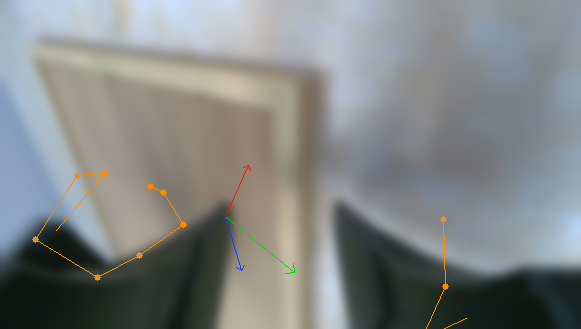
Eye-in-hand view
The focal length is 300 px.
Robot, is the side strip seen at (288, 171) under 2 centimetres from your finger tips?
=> Nope.
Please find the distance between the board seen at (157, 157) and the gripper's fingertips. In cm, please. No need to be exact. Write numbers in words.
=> Eighteen centimetres.
